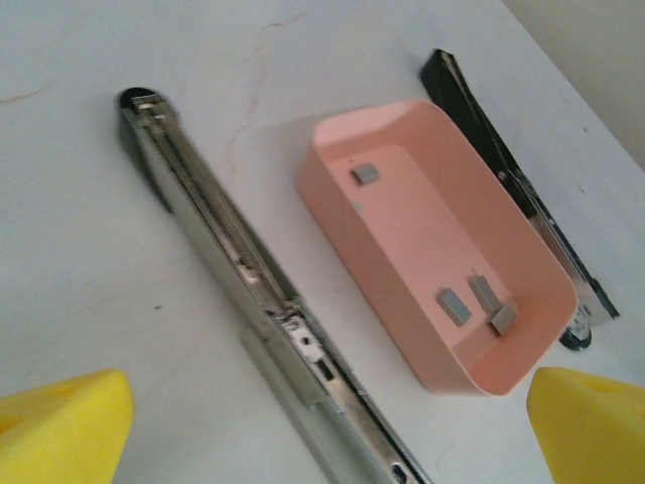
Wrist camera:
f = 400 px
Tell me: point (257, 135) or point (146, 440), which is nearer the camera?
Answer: point (146, 440)
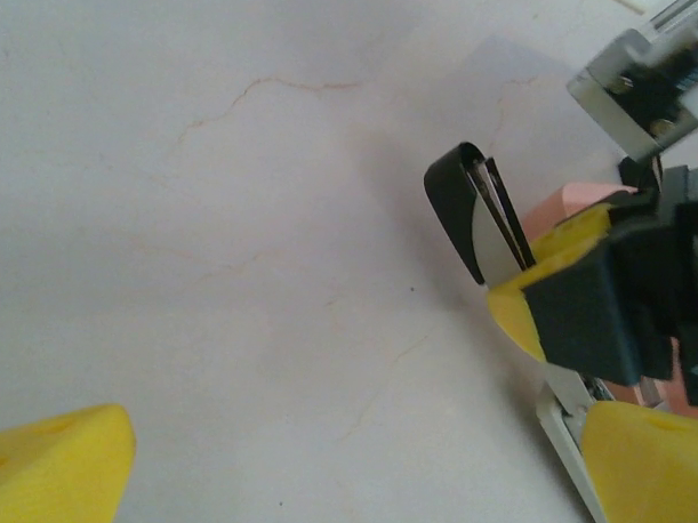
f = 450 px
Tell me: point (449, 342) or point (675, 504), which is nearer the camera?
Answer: point (675, 504)
